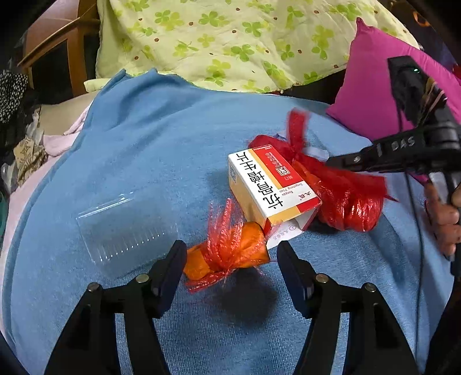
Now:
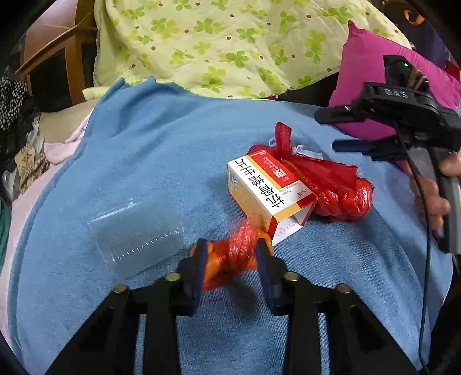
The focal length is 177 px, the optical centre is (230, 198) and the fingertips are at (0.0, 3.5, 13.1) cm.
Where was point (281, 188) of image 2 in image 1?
[282, 187]
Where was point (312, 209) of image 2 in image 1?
[316, 214]
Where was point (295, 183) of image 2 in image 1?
[299, 184]
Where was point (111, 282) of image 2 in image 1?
[100, 281]
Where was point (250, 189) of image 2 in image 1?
[247, 186]
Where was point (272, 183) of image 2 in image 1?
[272, 181]
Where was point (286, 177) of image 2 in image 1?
[290, 176]
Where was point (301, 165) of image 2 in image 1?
[306, 163]
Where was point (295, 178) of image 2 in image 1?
[299, 178]
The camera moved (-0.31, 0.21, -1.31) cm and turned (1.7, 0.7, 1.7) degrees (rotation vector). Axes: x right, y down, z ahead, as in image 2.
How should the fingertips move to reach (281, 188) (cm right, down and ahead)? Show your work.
Same point in image 1: (282, 187)
Lens distortion: small
Corrected for the turn = (282, 187) rotated by (-1.7, -0.7, -1.7) degrees = (279, 191)
Shift in y = 191 − 188 = 3 px, too small to triangulate
Depth ≈ 14.9 cm
Right of the camera = (x − centre x) × depth ÷ focal length = (281 − 230) × 14.9 ÷ 177 = 4.3 cm
Down from the camera = (y − centre y) × depth ÷ focal length = (188 − 198) × 14.9 ÷ 177 = -0.8 cm
From the fingertips = (right, down, depth) − fingertips = (4.3, -0.8, 14.9) − (0.0, 3.5, 13.1) = (4.3, -4.3, 1.8) cm
Would closing now pinch that exact spot? no
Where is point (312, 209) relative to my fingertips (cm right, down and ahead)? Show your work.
Same point in image 1: (316, 214)
Lens distortion: small
Corrected for the turn = (316, 214) rotated by (-1.7, -0.7, -1.7) degrees = (314, 217)
Shift in y = 217 − 209 = 8 px, too small to triangulate
Depth ≈ 15.3 cm
Right of the camera ≈ 7.7 cm
Down from the camera ≈ 1.1 cm
From the fingertips = (right, down, depth) − fingertips = (7.7, 1.1, 15.3) − (0.0, 3.5, 13.1) = (7.7, -2.4, 2.2) cm
Would closing now pinch that exact spot? no
